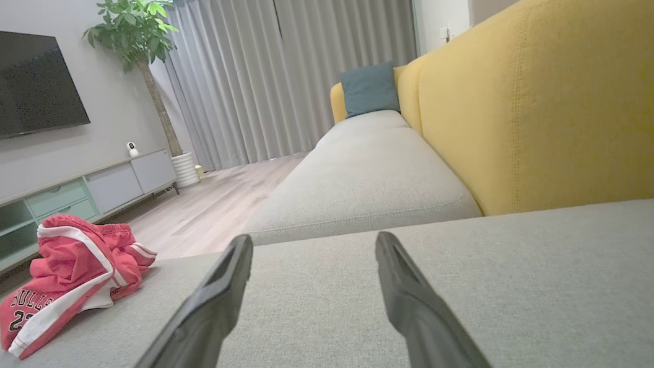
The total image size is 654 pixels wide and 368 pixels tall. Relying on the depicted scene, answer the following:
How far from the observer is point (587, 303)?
0.818 feet

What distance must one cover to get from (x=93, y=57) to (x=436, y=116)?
3231 mm

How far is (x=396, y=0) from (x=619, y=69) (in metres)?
3.441

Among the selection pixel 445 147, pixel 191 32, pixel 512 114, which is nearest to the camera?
pixel 512 114

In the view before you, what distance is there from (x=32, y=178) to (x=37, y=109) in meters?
0.528

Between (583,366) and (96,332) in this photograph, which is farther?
(96,332)

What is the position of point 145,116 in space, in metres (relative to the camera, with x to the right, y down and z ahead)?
(-2.005, -0.745, 3.349)

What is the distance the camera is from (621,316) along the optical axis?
0.230 meters

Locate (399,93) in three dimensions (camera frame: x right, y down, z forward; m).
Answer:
(0.580, -0.726, 2.599)

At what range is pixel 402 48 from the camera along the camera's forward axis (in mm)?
3534

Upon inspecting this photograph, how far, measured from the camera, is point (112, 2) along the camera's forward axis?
2861 millimetres

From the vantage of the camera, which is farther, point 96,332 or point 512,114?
point 512,114

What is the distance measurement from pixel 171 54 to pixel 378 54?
8.259 ft

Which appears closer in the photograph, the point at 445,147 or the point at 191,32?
the point at 445,147

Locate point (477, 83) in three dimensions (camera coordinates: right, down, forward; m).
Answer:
(0.297, -0.195, 0.640)

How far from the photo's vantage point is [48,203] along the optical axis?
6.172 ft

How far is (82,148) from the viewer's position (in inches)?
100.33

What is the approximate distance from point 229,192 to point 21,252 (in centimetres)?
148.0

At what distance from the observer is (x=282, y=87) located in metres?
3.788

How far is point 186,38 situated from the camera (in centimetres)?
377.0

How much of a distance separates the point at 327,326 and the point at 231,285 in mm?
228

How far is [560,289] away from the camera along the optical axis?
0.271m

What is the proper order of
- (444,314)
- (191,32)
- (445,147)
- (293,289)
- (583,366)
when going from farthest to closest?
(191,32)
(445,147)
(293,289)
(583,366)
(444,314)
